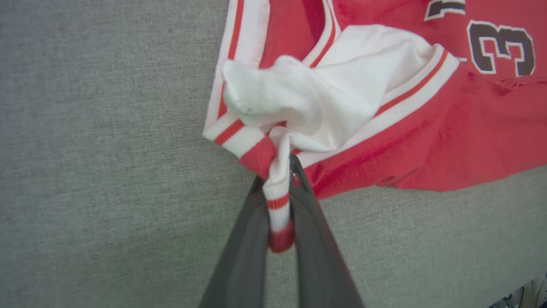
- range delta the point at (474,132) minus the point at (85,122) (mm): 39
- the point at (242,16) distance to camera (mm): 117
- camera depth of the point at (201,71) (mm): 114
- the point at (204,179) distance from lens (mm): 112
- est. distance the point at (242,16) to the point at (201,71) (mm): 39
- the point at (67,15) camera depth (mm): 104
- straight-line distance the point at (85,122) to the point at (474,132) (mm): 242
